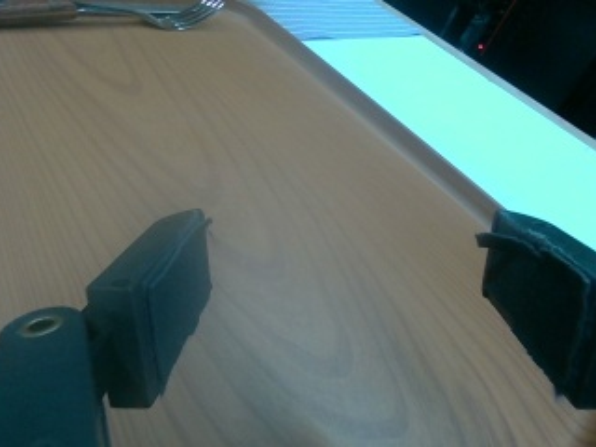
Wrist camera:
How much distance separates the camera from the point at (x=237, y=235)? 176 millimetres from the camera.
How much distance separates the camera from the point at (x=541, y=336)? 79 millimetres from the camera.
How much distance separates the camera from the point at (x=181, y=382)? 128 millimetres from the camera.
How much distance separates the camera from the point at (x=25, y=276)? 138 millimetres from the camera.
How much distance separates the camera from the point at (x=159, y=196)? 178 millimetres from the camera.
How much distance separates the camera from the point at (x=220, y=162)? 205 millimetres from the camera.
